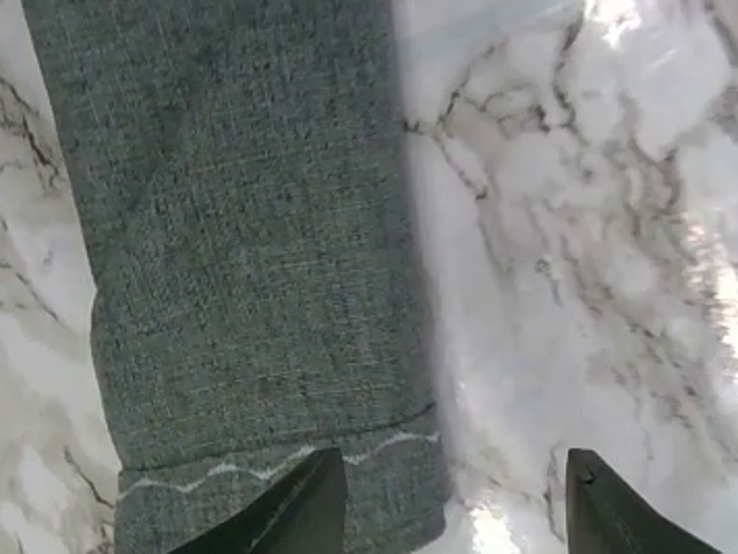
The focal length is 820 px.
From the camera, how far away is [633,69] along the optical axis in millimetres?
197

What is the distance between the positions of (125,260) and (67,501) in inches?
3.85

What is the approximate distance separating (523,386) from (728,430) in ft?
0.186

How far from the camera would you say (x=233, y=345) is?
0.208m

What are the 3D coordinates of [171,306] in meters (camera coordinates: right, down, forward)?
(-0.047, 0.008, 0.206)

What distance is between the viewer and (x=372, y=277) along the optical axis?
0.644 ft

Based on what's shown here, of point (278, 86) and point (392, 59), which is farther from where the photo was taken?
point (392, 59)

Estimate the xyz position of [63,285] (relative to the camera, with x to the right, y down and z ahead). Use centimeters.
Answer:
(-8.5, 0.3, 24.5)

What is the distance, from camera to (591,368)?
0.211 m

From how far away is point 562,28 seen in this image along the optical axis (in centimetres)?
19.9

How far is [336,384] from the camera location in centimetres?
20.3

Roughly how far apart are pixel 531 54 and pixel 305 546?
136mm

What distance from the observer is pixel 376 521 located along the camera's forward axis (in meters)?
0.205

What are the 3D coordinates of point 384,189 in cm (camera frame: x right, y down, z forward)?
(0.4, -2.0, 19.3)

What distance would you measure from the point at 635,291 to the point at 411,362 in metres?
0.061

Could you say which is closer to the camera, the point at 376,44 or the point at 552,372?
the point at 376,44

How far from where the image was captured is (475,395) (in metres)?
0.220

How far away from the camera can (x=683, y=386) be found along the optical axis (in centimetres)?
20.6

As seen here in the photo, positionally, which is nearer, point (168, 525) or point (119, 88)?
point (119, 88)

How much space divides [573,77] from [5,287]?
0.555 feet

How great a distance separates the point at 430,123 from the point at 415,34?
22 millimetres
